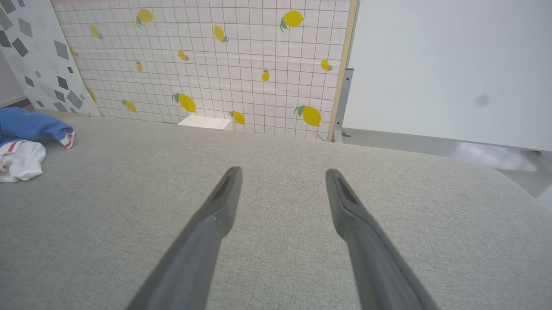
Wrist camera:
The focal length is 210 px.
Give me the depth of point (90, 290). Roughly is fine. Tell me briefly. Roughly 20 cm from the viewpoint.
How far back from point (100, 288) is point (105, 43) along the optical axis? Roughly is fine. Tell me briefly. About 72 cm.
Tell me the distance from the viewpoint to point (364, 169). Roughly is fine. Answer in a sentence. It's roughly 36 cm from the lens.
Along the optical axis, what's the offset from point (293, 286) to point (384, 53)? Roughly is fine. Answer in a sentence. Point (384, 53) is 70 cm farther back.
